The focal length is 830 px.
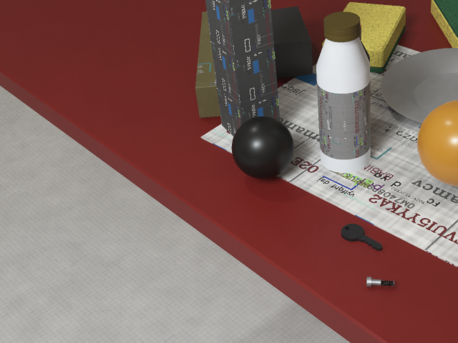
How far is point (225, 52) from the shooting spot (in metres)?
0.754

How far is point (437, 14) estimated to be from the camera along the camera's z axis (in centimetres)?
95.2

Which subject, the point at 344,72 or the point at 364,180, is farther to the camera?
the point at 364,180

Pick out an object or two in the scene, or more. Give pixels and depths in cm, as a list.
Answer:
- box (291, 43): 87.1 cm
- bottle (343, 96): 70.1 cm

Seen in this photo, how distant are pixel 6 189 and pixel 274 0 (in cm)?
117.5

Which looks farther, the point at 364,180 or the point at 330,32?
the point at 364,180

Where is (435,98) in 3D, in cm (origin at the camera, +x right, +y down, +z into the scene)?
(20.6, -7.3, 82.5)

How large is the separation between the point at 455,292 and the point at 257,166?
0.203 meters

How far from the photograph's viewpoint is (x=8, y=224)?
191.5 cm

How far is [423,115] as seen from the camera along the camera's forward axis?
79.1 cm

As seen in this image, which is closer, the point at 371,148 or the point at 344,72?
the point at 344,72

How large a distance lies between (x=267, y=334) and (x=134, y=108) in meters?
0.801

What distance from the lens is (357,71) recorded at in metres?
0.691

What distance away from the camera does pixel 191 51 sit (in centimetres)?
96.9

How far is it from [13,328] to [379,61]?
1.065 m

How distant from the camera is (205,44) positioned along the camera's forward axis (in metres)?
0.897

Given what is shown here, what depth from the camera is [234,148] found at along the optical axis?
0.735 meters

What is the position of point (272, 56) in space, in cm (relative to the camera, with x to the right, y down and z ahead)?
(4.0, -10.5, 75.6)
